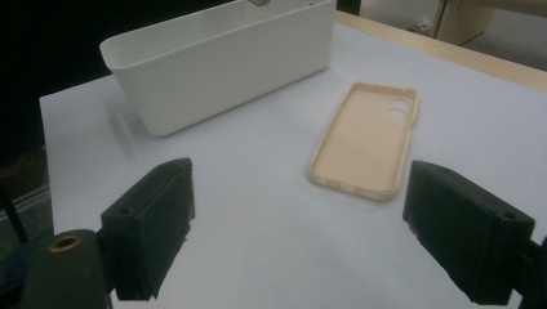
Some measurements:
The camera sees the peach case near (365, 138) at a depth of 29 cm.
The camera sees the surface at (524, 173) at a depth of 24 cm.
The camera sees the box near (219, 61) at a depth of 30 cm.
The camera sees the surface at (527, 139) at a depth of 27 cm.
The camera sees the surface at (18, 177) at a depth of 110 cm.
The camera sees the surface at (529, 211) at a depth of 22 cm.
